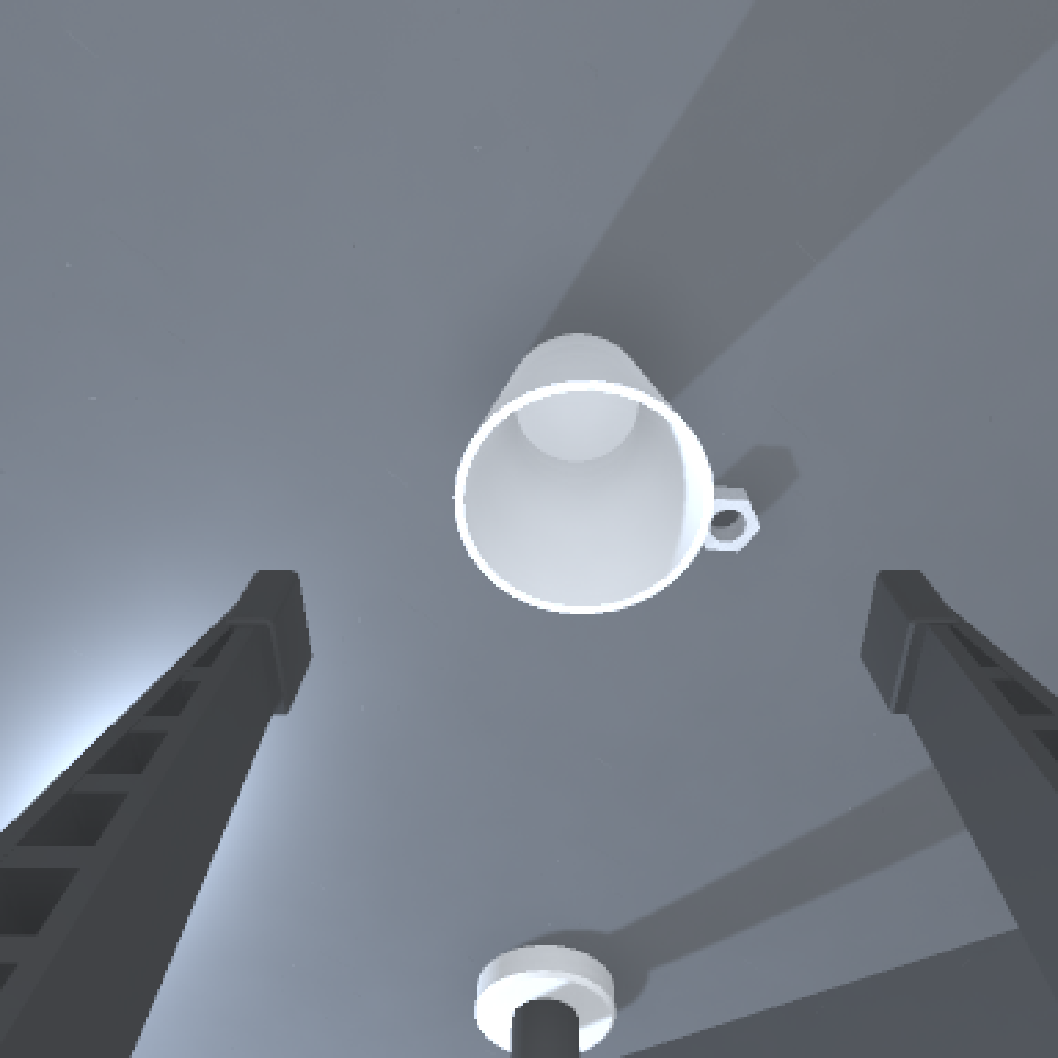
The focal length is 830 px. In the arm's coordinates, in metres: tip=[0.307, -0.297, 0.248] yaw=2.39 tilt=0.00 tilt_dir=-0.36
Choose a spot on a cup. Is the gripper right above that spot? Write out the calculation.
Cup: at (582, 483)
Spot straight below the gripper: (567, 292)
Offset right in the image ≈ 0.005 m
Offset up in the image ≈ -0.074 m
Image right, in the arm's axes = (cos(yaw), sin(yaw)) = (cos(2.39), sin(2.39)) = (-0.731, 0.683)
Image up, in the arm's axes = (-sin(yaw), cos(yaw)) = (-0.683, -0.731)
Move = offset right × image right + offset up × image up = 0.005 × (-0.731, 0.683) + (-0.074) × (-0.683, -0.731) = (0.047, 0.058) m
New position = tip + move = (0.307, -0.297) + (0.047, 0.058) = (0.354, -0.239) m
Distance to move = √(0.047² + 0.058²) = 0.075 m
Lined up (within 0.02 m)? 0.075 ≥ 0.02, so no
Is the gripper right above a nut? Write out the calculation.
Nut: at (737, 530)
Spot straight below the gripper: (567, 292)
Offset right in the image ≈ 0.076 m
Offset up in the image ≈ -0.105 m
Image right, in the arm's axes = (cos(yaw), sin(yaw)) = (cos(2.39), sin(2.39)) = (-0.731, 0.683)
Image up, in the arm's axes = (-sin(yaw), cos(yaw)) = (-0.683, -0.731)
Move = offset right × image right + offset up × image up = 0.076 × (-0.731, 0.683) + (-0.105) × (-0.683, -0.731) = (0.016, 0.129) m
New position = tip + move = (0.307, -0.297) + (0.016, 0.129) = (0.323, -0.168) m
Distance to move = √(0.016² + 0.129²) = 0.130 m
Lined up (within 0.02 m)? 0.130 ≥ 0.02, so no
